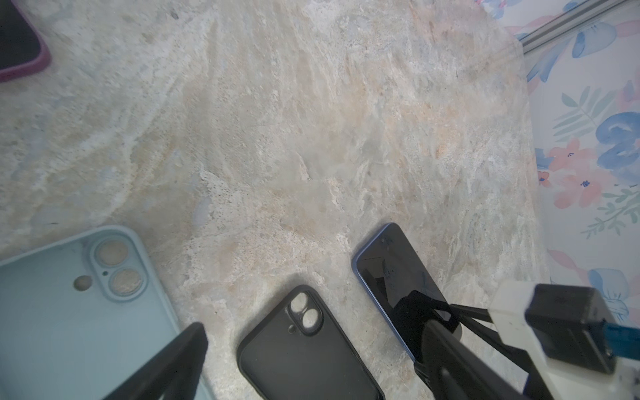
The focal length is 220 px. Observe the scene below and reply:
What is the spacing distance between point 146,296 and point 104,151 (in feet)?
0.285

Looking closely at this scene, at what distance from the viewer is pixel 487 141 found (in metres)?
0.391

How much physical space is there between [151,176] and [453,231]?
0.350 meters

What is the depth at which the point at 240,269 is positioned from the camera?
16.8cm

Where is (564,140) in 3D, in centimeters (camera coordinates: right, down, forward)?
(57.5, -14.0, 51.4)

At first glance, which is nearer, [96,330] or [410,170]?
[96,330]

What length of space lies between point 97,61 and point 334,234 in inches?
7.97

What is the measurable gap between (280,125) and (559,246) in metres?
0.700

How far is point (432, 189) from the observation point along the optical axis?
298 millimetres

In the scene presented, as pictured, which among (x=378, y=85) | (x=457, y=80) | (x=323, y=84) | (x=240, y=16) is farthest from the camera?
(x=457, y=80)

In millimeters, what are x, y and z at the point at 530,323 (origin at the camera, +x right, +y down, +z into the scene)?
(123, 63, 127)

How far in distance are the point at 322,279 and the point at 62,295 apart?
166 mm

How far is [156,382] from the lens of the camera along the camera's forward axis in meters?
0.065

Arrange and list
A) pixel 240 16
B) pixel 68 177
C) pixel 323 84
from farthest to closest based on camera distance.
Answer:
pixel 323 84 → pixel 240 16 → pixel 68 177

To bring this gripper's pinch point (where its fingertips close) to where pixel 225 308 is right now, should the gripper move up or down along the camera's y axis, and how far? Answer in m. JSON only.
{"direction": "down", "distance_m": 0.018}

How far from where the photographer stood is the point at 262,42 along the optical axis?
194mm

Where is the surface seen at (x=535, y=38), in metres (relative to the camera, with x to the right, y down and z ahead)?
(0.526, -0.371, 0.533)

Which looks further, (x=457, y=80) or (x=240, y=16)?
(x=457, y=80)

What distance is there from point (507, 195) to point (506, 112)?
6.30 inches

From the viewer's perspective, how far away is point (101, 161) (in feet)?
0.440

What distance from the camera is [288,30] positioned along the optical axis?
20.8 centimetres

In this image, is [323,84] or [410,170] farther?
[410,170]

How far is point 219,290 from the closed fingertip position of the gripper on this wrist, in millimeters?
94

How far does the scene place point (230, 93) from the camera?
17.6 centimetres

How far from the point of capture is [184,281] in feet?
0.491

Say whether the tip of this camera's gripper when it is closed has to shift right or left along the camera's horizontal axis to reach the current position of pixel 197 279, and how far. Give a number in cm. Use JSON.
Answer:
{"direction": "left", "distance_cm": 7.9}

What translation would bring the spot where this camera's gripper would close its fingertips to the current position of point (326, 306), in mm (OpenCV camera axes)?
(12, 34, 105)
